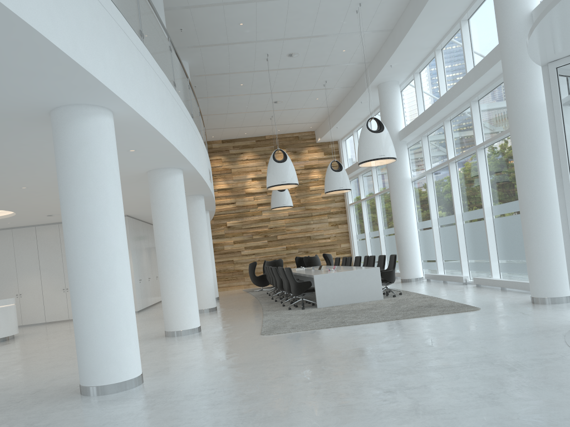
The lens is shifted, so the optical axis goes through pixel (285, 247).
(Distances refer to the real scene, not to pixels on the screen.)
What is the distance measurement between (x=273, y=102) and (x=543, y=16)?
44.7 feet

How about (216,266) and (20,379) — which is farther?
(216,266)

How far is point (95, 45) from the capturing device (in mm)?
4703

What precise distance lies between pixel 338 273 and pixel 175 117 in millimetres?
4956

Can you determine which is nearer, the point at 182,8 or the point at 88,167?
the point at 88,167

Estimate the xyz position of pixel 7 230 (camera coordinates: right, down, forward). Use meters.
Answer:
(-8.59, -0.53, 15.27)

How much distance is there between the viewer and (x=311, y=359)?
5.75 metres

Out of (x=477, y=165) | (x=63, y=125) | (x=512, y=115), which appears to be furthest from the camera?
(x=477, y=165)

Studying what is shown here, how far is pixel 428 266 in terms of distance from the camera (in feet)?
50.2

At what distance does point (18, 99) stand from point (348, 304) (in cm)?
757

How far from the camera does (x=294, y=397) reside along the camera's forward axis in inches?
169

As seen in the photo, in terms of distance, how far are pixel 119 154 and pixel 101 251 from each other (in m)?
2.91

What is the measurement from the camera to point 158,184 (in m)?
9.06

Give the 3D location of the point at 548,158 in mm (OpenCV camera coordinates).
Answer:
(4096, -1383, 7671)

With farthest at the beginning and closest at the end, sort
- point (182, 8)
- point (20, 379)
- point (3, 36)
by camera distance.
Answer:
point (182, 8) → point (20, 379) → point (3, 36)

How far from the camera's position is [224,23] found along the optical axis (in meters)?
11.3

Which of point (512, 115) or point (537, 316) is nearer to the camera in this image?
point (537, 316)

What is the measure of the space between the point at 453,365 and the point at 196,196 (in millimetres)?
9431

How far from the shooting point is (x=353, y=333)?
713 centimetres

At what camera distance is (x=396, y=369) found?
4.84 meters

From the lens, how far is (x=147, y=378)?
5.77 m

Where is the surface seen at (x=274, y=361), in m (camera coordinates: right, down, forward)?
(-0.13, 1.36, 5.90)

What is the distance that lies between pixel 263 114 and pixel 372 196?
528 centimetres
